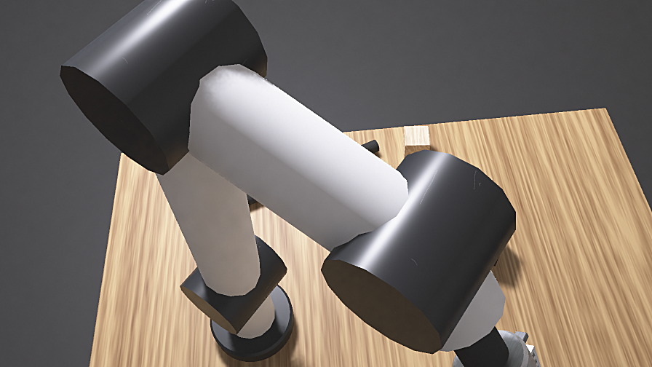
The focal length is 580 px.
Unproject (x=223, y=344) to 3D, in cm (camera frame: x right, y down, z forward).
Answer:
(-16.4, 25.9, 92.9)

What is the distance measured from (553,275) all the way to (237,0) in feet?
5.97

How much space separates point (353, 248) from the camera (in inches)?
15.81

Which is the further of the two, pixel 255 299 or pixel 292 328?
pixel 292 328

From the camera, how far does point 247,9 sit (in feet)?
7.70

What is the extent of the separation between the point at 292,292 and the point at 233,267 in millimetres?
327

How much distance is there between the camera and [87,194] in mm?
1896

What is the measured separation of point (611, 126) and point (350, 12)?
4.459 feet

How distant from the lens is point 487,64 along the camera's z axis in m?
2.11

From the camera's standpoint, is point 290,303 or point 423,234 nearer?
point 423,234

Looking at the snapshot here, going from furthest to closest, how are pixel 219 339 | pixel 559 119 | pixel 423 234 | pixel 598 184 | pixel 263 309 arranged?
pixel 559 119 → pixel 598 184 → pixel 219 339 → pixel 263 309 → pixel 423 234

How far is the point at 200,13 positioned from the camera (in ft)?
1.36

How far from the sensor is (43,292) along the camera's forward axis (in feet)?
5.62

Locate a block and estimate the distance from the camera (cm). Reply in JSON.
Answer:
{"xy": [415, 139], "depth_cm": 111.6}

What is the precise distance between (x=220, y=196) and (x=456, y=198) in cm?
24.0

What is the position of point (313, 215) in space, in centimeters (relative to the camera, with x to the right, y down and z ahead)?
(-0.9, 2.3, 41.3)

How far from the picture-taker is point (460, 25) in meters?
2.23

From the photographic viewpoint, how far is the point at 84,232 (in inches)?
71.50
